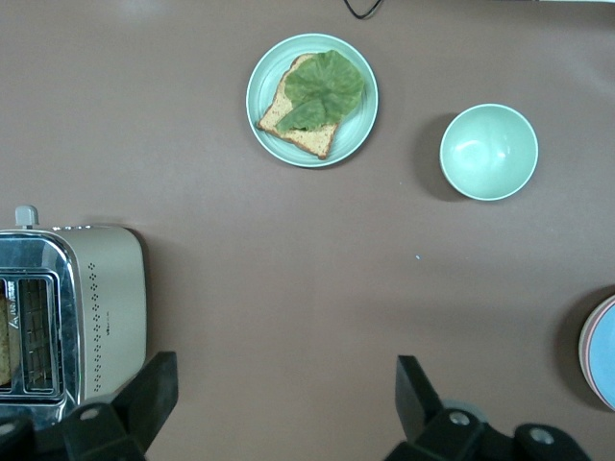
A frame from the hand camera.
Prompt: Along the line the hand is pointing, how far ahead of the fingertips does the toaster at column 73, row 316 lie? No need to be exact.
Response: ~0.27 m

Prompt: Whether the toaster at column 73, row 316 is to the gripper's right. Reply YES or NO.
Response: NO

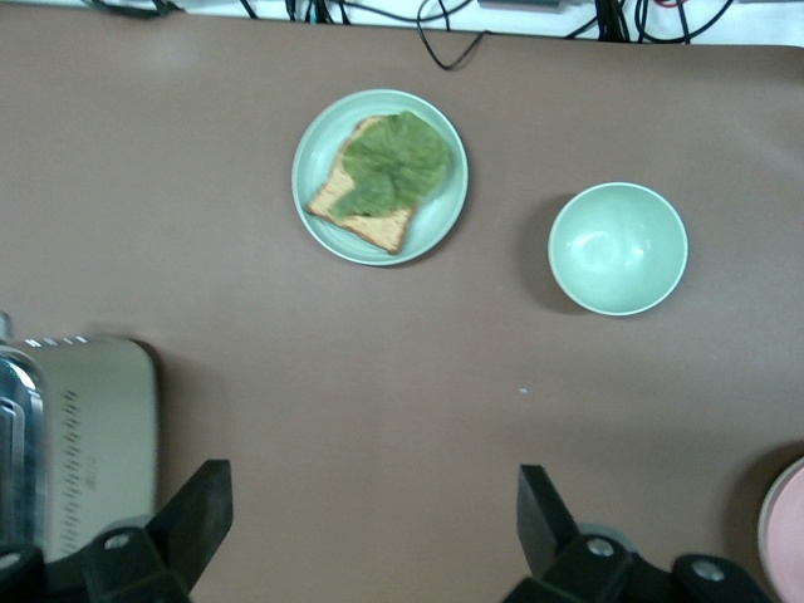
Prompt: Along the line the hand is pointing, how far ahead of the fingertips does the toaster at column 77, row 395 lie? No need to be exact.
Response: ~0.29 m

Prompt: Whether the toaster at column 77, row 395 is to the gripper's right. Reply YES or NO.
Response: NO

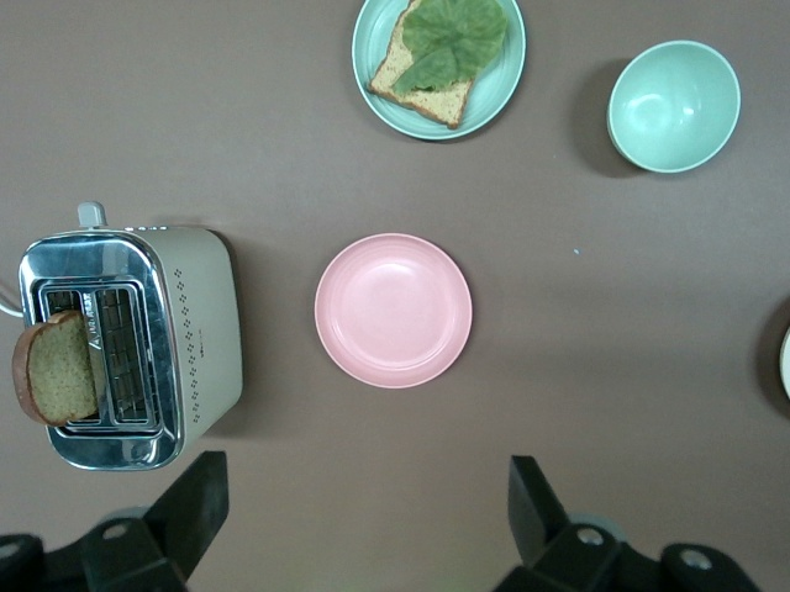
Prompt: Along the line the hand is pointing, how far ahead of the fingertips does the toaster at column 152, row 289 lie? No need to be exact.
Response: ~0.30 m

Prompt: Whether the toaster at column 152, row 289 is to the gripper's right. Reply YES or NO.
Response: NO

